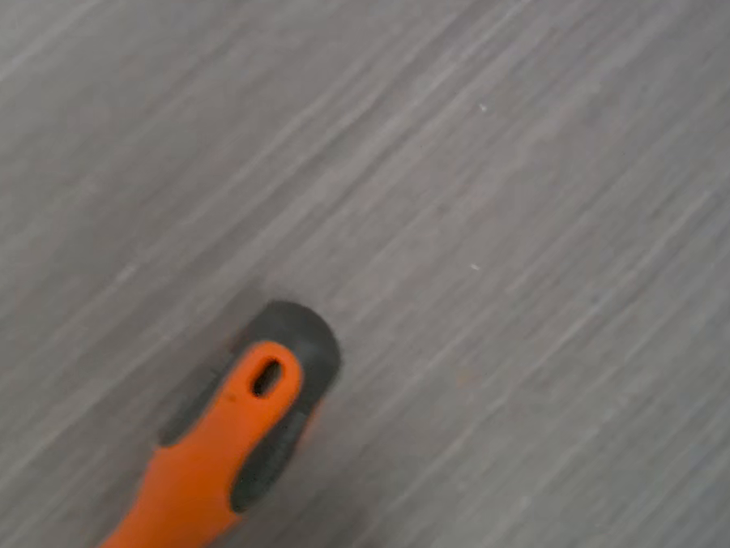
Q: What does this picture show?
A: It shows a slightly blurry view of an orange and dark grey tool handle, with a hole near its end, against a grey surface with diagonal wood-like streaks.
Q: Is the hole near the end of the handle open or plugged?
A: The hole appears to be open.
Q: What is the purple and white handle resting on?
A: The handle is actually orange and dark grey, and it is over a grey, streaked surface.
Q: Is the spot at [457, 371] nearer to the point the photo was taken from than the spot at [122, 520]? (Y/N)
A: N
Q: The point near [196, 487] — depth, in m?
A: 0.101
